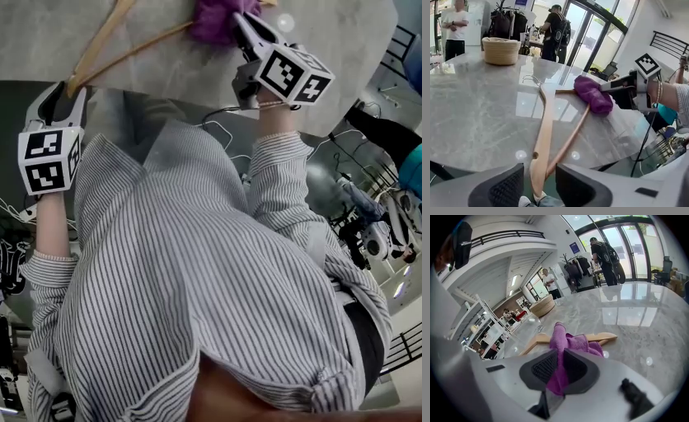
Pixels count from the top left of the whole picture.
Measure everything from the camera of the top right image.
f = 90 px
[INFO] the spot at pixel (506, 103) observed depth: 17 cm.
[INFO] the spot at pixel (616, 60) distance to camera: 363 cm.
[INFO] the spot at pixel (460, 146) camera depth: 7 cm.
[INFO] measured depth of the spot at pixel (484, 122): 12 cm.
[INFO] the spot at pixel (566, 161) range from camera: 13 cm.
